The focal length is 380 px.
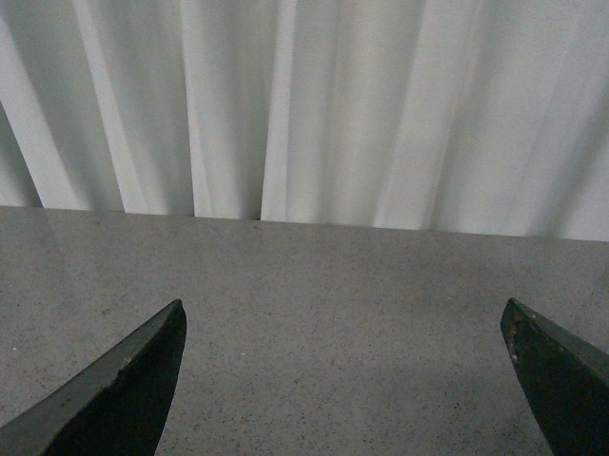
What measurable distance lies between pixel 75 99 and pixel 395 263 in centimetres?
56.9

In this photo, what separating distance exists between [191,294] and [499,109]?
507 millimetres

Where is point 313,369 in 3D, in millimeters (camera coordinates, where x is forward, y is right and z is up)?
(412, 10, -147)

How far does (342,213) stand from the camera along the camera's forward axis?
2.232 ft

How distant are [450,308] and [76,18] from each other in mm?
647

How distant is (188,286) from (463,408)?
0.366m

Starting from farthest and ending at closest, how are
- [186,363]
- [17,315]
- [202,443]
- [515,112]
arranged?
[515,112] > [17,315] > [186,363] > [202,443]

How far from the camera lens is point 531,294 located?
53.2cm

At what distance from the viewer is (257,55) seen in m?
0.557

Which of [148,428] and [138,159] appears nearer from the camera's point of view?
[148,428]

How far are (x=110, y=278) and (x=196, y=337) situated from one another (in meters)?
0.183

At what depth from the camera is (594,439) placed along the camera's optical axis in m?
0.072

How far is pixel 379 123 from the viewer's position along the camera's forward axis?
58.3 centimetres

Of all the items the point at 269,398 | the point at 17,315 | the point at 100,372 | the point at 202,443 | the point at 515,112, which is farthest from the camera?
the point at 515,112

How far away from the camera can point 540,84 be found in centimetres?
51.7

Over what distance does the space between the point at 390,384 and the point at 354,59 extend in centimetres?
42.7

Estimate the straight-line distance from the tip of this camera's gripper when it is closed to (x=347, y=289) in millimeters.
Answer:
436

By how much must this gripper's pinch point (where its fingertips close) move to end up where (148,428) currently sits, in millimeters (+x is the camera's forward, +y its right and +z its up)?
(-20, -42, -21)

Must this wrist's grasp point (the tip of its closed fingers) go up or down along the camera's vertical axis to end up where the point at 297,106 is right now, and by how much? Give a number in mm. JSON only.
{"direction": "up", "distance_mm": 206}

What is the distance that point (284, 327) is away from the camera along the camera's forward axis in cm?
46.4

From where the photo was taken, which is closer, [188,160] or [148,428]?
[148,428]

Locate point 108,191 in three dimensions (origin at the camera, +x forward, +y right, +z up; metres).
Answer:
(0.704, -0.364, 0.079)

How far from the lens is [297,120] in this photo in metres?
0.566

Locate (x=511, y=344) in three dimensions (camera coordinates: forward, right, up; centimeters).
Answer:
(9.6, 5.3, -2.8)

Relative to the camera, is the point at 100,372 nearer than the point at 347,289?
Yes

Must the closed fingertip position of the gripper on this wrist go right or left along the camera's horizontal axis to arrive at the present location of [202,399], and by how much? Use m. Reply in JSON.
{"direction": "left", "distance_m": 0.110}

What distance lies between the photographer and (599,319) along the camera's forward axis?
0.490 m
